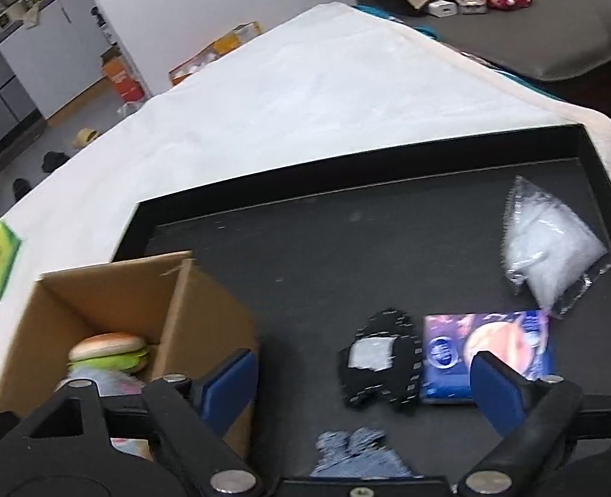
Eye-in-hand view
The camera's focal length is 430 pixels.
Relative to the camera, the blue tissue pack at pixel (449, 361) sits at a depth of 8.8 in.
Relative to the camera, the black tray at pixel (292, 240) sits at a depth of 13.9 in.
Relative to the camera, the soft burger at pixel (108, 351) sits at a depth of 11.1 in.
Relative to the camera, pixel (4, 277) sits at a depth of 21.8 in.
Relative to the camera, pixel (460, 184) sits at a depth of 12.7 in.
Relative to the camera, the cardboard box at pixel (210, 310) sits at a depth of 9.1 in.
